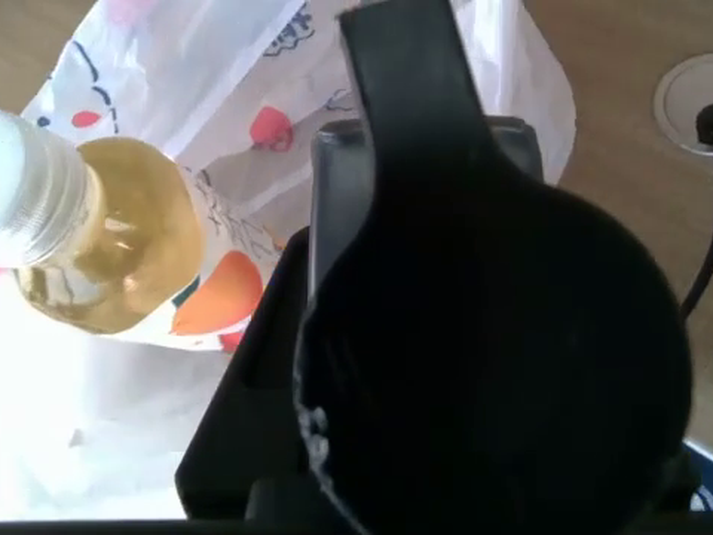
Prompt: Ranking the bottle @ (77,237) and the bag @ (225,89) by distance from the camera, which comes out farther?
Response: Looks like the bag.

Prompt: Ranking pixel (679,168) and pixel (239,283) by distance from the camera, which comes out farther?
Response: Looks like pixel (679,168).

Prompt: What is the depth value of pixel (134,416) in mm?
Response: About 247 mm from the camera.

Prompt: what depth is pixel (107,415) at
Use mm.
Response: Approximately 244 mm.

